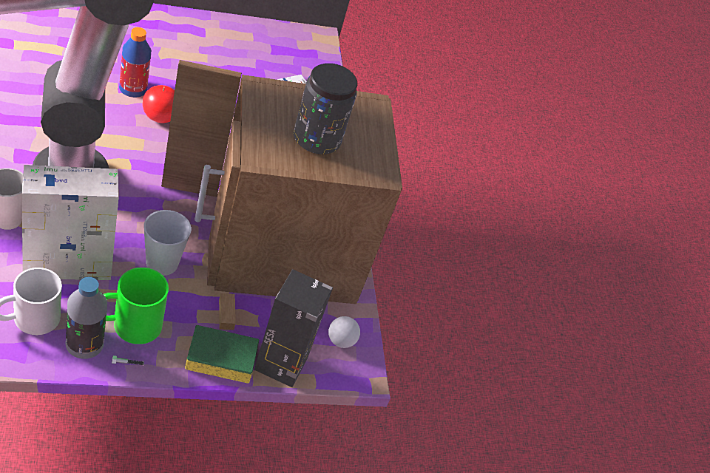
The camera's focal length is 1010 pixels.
**What's the z-distance of the cup located at column 165, row 233 from the camera?**
1.8 m

**Find the distance between the spot at column 489, row 109 and the camera.**
3.5 m

**Work out whether the spot at column 561, row 278 or the bottle located at column 86, row 320 is the more distant one.**
the spot at column 561, row 278

**At what distance from the camera does the box located at column 69, row 220 appear?**
1.7 m

